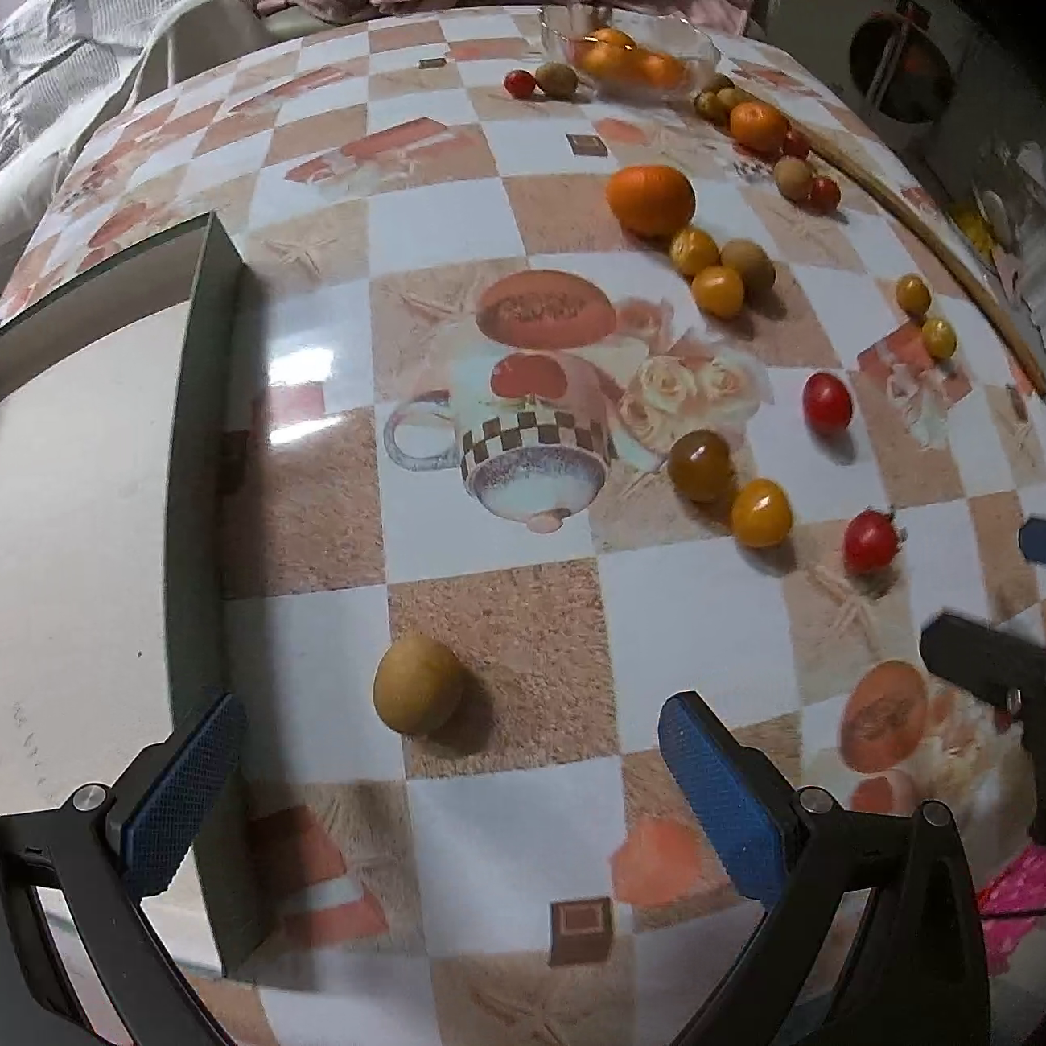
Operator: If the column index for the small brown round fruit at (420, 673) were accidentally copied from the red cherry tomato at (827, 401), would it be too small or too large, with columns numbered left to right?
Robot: too large
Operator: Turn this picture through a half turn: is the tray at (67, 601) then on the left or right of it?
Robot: right
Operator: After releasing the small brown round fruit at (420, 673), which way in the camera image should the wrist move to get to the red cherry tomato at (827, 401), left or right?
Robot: right
